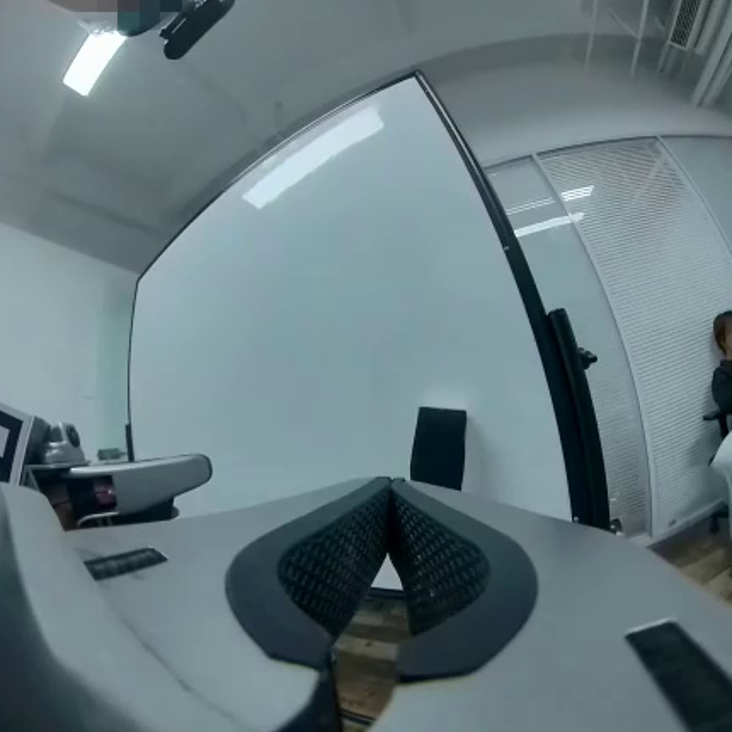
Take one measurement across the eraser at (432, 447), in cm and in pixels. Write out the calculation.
True span ≈ 5.4 cm
Opposite edges: (413, 446), (466, 450)
Span in the image = √((466 − 413)² + (450 − 446)²) = 53 px
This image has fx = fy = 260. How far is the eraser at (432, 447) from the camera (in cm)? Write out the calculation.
Depth = focal length × true span ÷ span in the image = 260 × 5.4 ÷ 53 = 26.5 cm
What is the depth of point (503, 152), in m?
1.375
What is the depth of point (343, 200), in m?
0.383
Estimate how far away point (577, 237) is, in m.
1.189
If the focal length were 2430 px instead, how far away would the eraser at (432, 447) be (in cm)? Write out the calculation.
Depth = focal length × true span ÷ span in the image = 2430 × 5.4 ÷ 53 = 247.6 cm
